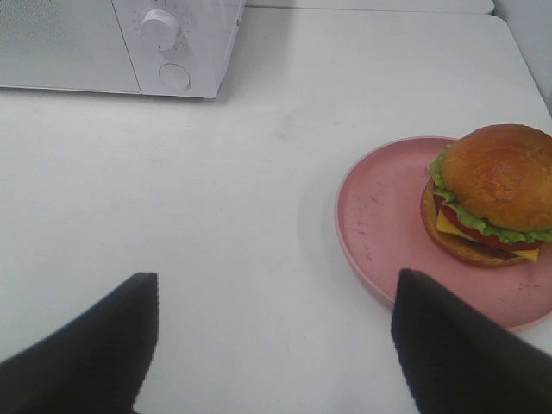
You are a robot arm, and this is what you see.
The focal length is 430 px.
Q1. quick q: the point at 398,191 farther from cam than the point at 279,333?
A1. Yes.

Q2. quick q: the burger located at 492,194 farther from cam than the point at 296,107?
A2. No.

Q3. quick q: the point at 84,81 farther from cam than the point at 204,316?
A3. Yes.

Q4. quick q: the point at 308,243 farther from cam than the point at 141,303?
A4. Yes.

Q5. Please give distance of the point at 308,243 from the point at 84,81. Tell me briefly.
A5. About 0.33 m.

